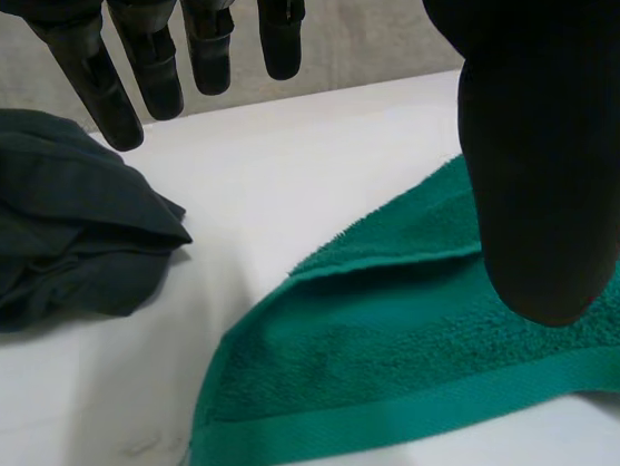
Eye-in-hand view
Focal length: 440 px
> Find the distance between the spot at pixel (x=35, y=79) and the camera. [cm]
58.4
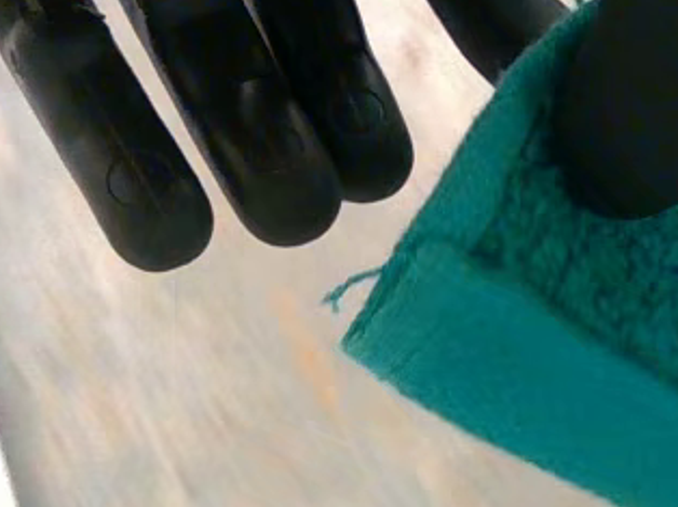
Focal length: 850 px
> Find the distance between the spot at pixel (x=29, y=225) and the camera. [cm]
69.8
